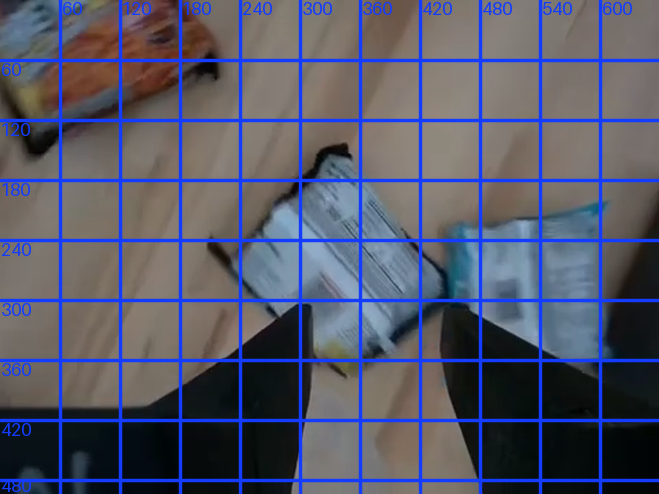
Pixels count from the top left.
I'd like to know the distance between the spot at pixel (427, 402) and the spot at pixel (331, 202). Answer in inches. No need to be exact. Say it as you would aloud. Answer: Seven inches
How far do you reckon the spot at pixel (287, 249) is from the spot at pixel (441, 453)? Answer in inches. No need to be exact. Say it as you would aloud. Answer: Eight inches
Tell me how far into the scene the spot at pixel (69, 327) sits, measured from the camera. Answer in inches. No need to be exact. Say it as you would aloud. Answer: Eleven inches
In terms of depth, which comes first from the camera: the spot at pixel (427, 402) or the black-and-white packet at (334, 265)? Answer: The black-and-white packet at (334, 265)
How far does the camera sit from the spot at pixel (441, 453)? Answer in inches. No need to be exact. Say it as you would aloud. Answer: Thirteen inches
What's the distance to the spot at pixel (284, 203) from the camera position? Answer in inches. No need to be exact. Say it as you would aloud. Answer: Ten inches
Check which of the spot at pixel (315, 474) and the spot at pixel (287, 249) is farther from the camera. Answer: The spot at pixel (315, 474)
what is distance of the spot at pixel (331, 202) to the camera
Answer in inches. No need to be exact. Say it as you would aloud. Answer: Eleven inches
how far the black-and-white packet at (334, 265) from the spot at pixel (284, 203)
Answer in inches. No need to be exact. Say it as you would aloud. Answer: Two inches
